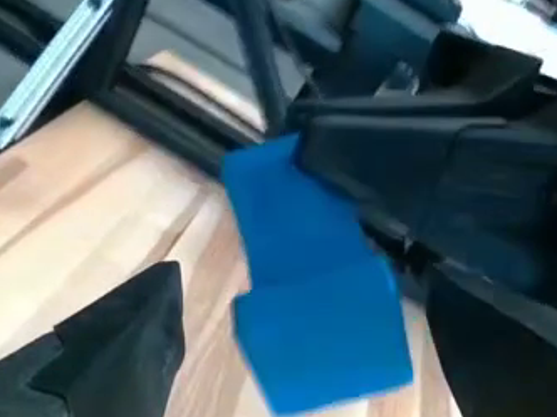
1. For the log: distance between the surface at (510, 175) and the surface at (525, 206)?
Just about 1.0 cm.
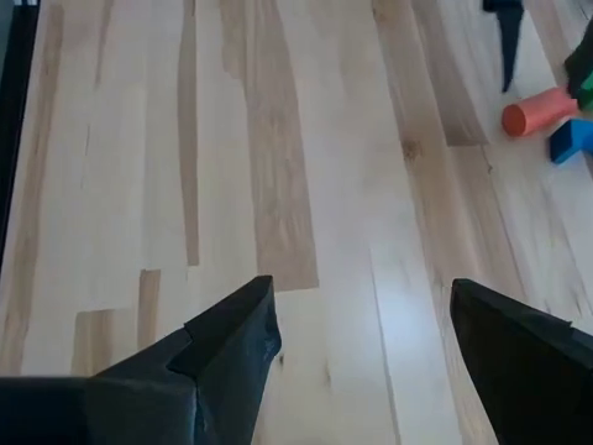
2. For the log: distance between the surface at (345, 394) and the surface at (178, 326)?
Just about 12.9 cm.
